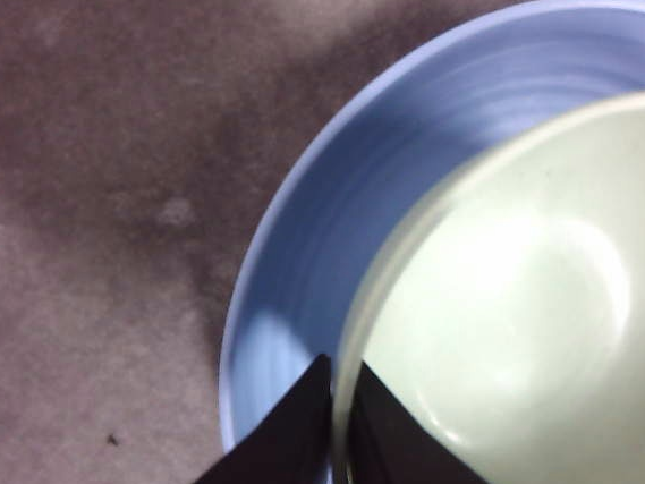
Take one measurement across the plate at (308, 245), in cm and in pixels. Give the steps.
True size ~ 16.1 cm
Edge pixels: (226, 323), (642, 0)
Size in the image = sqrt((642 - 226)**2 + (323 - 0)**2) = 527 px
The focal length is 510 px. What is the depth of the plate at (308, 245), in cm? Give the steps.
Depth = focal length * true size / size in the image = 510 * 16.1 / 527 = 15.6 cm
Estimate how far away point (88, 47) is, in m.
0.132
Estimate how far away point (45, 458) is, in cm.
14.9
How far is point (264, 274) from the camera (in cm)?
14.5
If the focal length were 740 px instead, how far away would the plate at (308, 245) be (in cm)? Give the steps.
Depth = focal length * true size / size in the image = 740 * 16.1 / 527 = 22.6 cm
